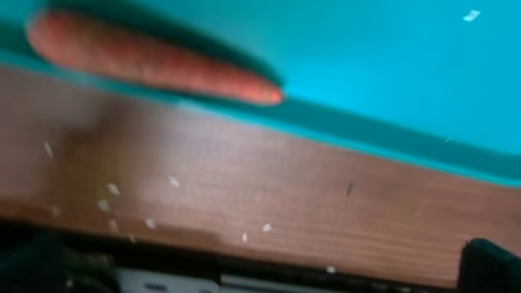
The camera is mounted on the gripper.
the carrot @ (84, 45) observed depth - 193 mm
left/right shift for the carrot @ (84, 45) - 81 mm to the left
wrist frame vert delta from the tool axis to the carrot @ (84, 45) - 12 mm up
